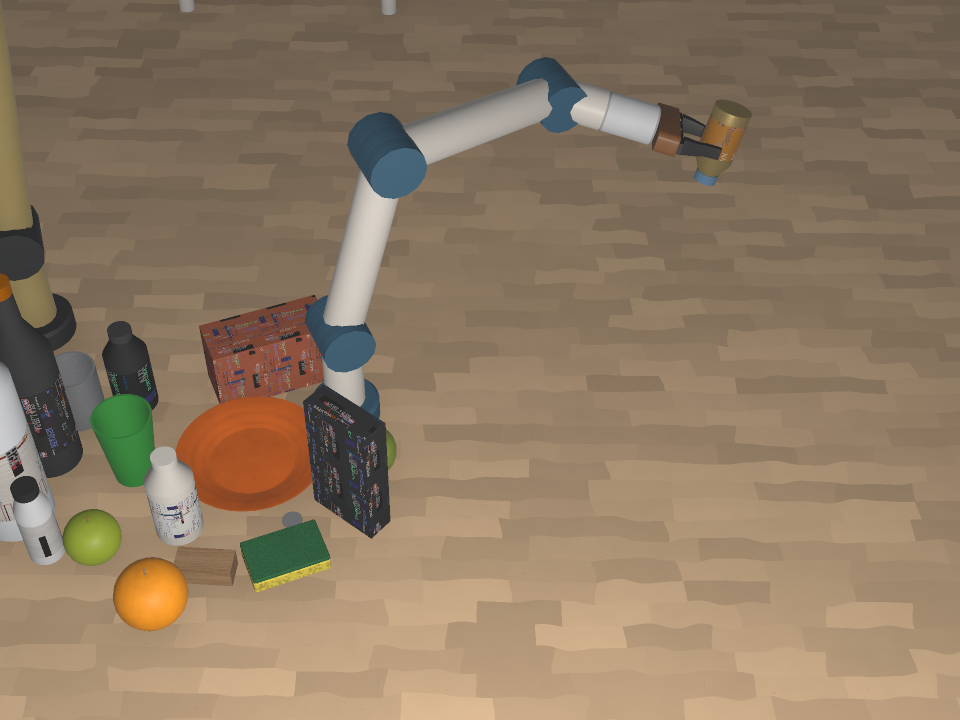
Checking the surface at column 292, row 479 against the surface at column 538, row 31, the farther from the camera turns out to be the surface at column 538, row 31.
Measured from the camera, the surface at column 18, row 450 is 1.49 metres away.
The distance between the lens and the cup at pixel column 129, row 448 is 1.58 metres.
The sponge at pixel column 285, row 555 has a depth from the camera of 1.54 metres.
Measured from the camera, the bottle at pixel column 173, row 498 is 1.52 metres away.
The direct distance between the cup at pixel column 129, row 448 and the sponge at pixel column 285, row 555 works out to 0.23 metres.
